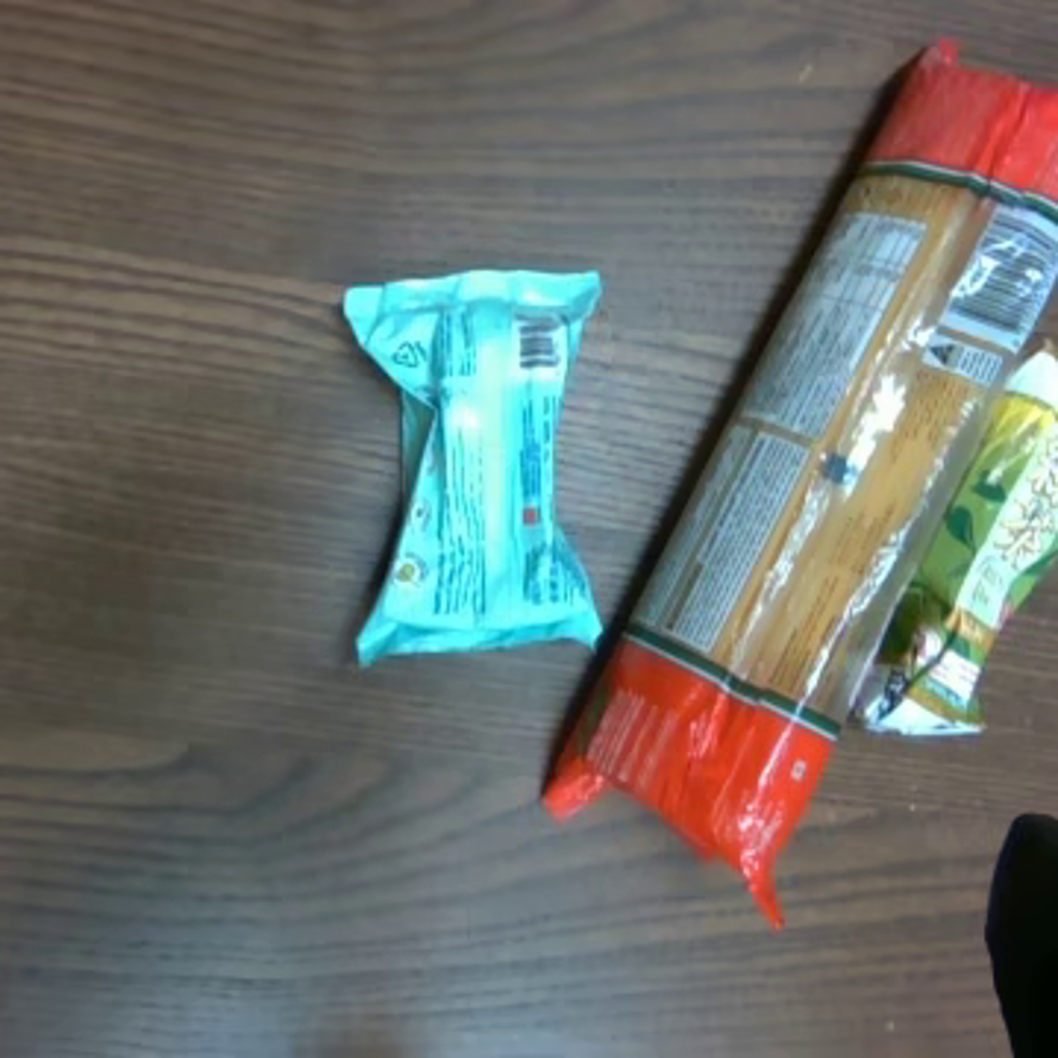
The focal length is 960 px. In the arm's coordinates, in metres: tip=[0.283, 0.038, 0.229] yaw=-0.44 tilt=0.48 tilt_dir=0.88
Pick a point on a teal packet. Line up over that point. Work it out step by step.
Teal packet: pixel (474, 336)
Spot straight below the gripper: (385, 639)
Gap right in the picture ≈ 0.027 m
Gap up in the picture ≈ 0.097 m
Picture right, in the arm's axes = (cos(yaw), sin(yaw)) = (cos(-0.44), sin(-0.44)) = (0.905, -0.426)
Picture up, in the arm's axes = (-sin(yaw), cos(yaw)) = (0.426, 0.905)
Move = gap right × picture right + gap up × picture up = 0.027 × (0.905, -0.426) + 0.097 × (0.426, 0.905) = (0.066, 0.076) m
Goal = tip + move = (0.283, 0.038) + (0.066, 0.076) = (0.349, 0.114) m
Length of the move = √(0.066² + 0.076²) = 0.101 m
Already lined up (within 0.02 m)? 0.101 ≥ 0.02, so no
